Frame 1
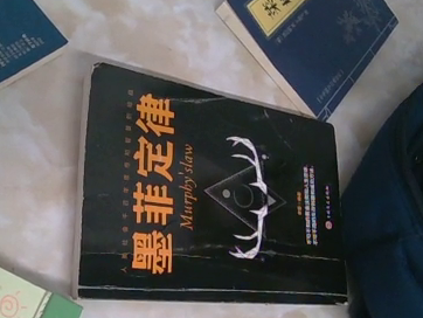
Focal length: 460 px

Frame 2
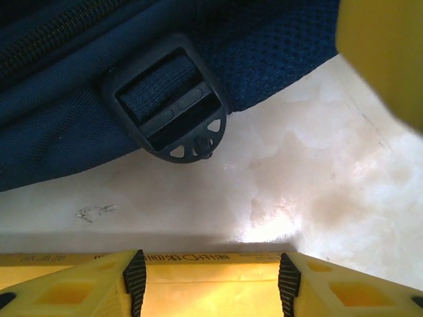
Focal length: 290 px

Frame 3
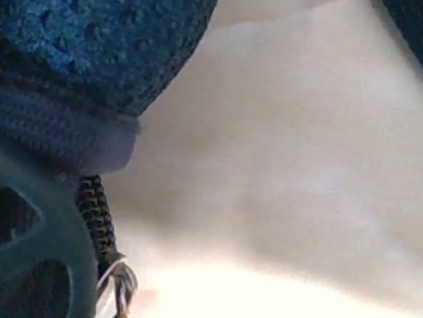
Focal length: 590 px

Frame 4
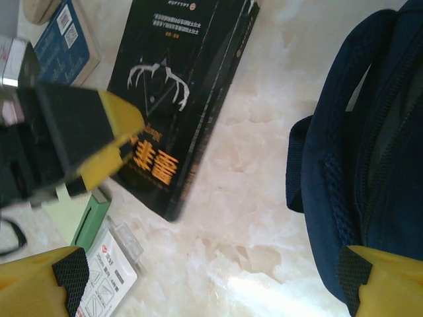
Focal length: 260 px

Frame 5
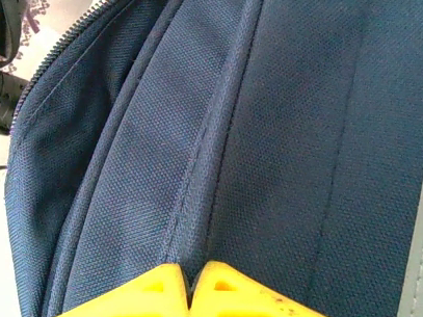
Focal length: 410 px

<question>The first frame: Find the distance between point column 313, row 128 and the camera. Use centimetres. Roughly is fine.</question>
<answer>38</answer>
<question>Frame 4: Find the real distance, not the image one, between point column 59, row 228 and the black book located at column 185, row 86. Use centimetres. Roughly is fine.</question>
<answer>27</answer>
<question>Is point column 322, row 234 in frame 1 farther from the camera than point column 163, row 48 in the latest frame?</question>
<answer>yes</answer>
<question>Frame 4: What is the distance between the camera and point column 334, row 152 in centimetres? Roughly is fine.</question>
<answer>13</answer>
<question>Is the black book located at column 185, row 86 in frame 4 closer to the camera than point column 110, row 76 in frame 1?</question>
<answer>yes</answer>
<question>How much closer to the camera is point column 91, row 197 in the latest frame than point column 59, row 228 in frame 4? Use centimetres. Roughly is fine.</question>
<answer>24</answer>
